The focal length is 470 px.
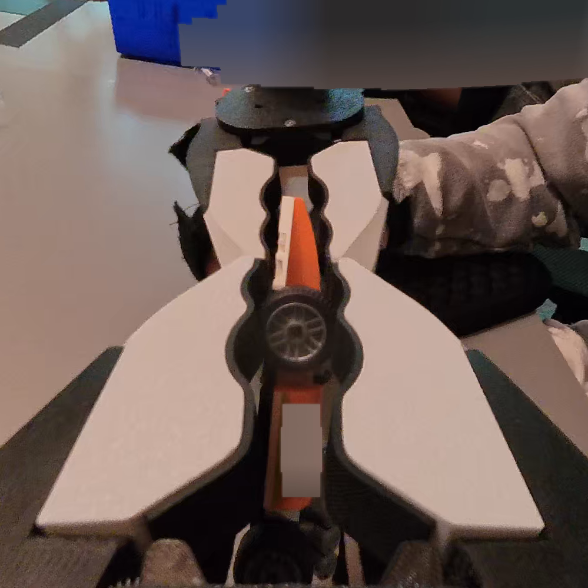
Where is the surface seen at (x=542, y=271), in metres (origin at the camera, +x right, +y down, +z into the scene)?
(0.208, -0.018, 0.391)

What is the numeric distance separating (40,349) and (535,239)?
0.381 meters

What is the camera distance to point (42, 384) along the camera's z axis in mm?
257

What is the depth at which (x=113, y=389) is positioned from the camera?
0.274ft

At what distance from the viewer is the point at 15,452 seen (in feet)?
0.235

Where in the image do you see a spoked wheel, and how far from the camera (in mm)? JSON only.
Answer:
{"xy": [296, 332], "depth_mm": 111}

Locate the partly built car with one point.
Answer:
(295, 409)

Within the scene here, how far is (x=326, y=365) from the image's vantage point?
11.1 cm

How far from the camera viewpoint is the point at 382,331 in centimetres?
9.9

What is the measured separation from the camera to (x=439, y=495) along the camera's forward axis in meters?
0.066

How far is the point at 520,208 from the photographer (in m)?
0.369

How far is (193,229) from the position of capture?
210 mm

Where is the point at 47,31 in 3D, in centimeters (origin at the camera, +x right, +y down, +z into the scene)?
(-37.3, -39.7, 73.7)
